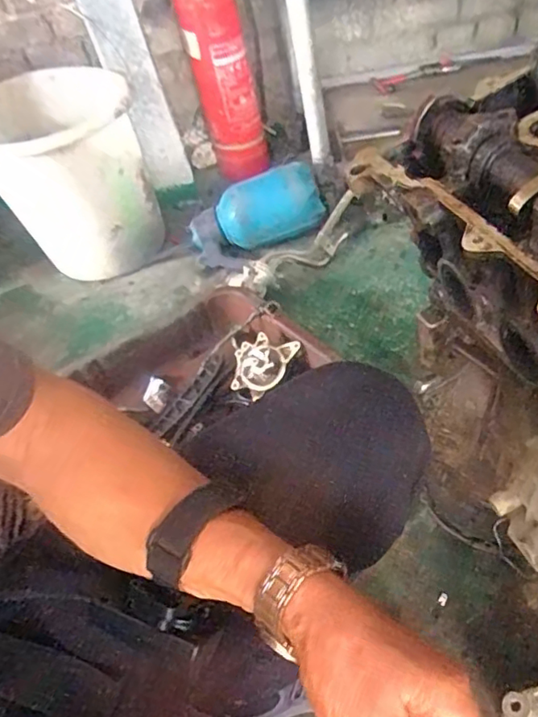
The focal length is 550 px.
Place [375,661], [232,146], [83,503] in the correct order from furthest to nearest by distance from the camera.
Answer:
[232,146], [83,503], [375,661]

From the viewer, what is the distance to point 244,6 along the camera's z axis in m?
1.375

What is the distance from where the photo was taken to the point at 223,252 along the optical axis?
1256 millimetres

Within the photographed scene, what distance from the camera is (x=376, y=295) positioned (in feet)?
3.614

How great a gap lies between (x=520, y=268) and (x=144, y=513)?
0.246 meters

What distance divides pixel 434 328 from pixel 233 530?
282 millimetres

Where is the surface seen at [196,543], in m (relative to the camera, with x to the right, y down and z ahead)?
(-0.036, 0.102, 0.298)

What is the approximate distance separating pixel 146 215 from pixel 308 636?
1142mm

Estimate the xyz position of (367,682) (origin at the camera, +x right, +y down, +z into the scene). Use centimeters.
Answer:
(4.5, 14.7, 22.5)

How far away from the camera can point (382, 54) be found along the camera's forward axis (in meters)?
1.524

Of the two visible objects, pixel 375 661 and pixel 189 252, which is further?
pixel 189 252

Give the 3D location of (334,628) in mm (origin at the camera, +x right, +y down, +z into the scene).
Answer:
(32, 128, 242)

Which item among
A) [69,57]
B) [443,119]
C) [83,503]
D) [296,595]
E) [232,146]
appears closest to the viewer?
[296,595]

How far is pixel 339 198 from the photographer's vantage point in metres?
1.206

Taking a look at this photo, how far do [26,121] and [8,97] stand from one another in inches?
1.81

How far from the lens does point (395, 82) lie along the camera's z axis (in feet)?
4.614

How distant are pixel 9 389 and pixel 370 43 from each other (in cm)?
151.0

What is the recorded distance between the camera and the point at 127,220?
1246 mm

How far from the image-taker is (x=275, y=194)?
124.6 cm

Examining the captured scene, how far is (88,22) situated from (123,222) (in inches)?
15.10

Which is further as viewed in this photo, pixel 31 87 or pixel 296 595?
pixel 31 87

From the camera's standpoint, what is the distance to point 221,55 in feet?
4.752

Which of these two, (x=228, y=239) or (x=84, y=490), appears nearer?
(x=84, y=490)
